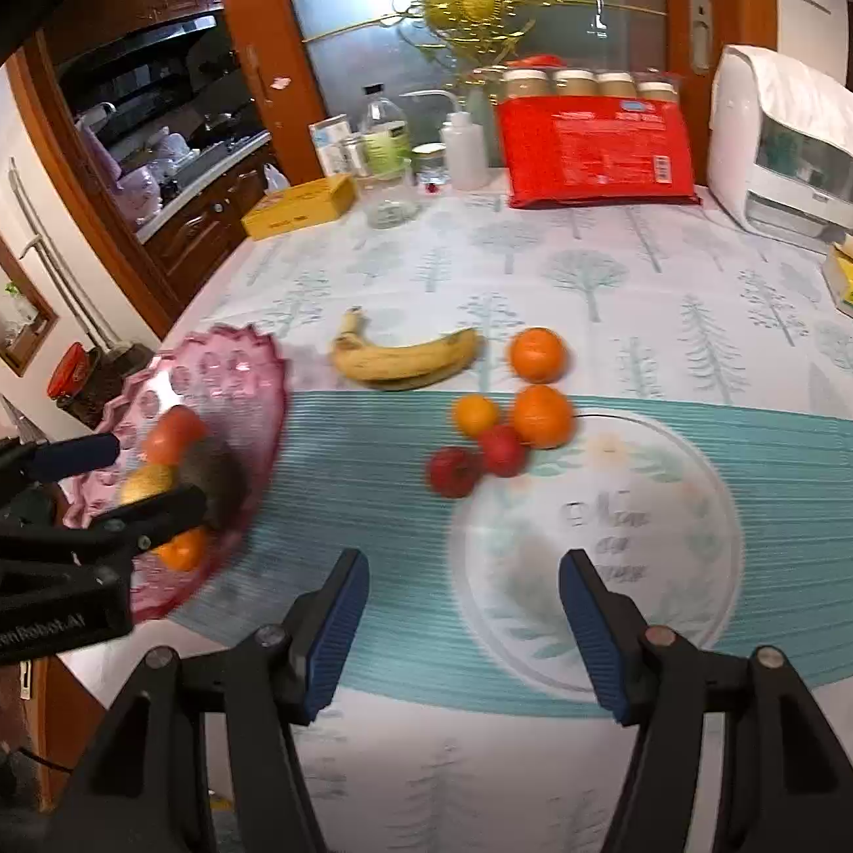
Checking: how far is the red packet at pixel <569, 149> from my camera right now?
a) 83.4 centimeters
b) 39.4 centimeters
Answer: b
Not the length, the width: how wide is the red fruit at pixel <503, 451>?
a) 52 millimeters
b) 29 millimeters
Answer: b
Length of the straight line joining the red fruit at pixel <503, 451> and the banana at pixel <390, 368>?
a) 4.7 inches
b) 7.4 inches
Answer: a
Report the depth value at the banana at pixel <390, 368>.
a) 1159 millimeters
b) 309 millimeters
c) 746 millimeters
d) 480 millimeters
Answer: b
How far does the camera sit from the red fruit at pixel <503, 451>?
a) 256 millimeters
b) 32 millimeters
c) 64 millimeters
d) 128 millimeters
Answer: a
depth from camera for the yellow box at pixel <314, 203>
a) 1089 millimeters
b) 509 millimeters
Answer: b
